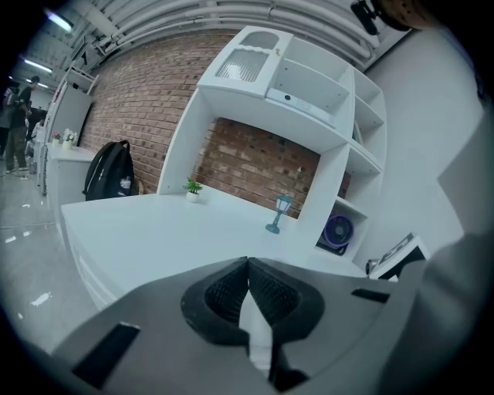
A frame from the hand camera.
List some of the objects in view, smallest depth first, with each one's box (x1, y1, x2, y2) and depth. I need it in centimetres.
- purple fan: [323, 214, 354, 248], 45.1 cm
- small green potted plant: [184, 177, 203, 203], 50.7 cm
- teal lantern lamp: [266, 195, 292, 235], 51.7 cm
- white flower pot: [186, 191, 199, 203], 51.8 cm

